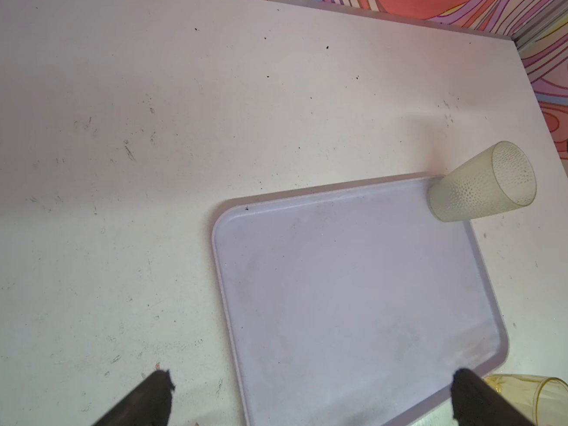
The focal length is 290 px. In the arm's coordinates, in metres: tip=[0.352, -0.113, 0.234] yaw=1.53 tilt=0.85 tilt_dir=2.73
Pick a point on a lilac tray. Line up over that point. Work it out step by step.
Lilac tray: pixel (359, 302)
Going straight down, the gripper lands at: (222, 346)
Offset right in the picture: about 0.158 m
Offset up in the picture: about 0.042 m
Picture right, in the arm's axes = (cos(yaw), sin(yaw)) = (cos(1.53), sin(1.53)) = (0.041, 0.999)
Picture up, in the arm's axes = (-sin(yaw), cos(yaw)) = (-0.999, 0.041)
Move = offset right * picture right + offset up * picture up = 0.158 * (0.041, 0.999) + 0.042 * (-0.999, 0.041) = (-0.035, 0.160) m
New position = tip + move = (0.352, -0.113) + (-0.035, 0.160) = (0.317, 0.047) m
Length of the move = sqrt((-0.035)^2 + 0.160^2) = 0.164 m
Lined up already (within 0.02 m)? 0.164 >= 0.02, so no
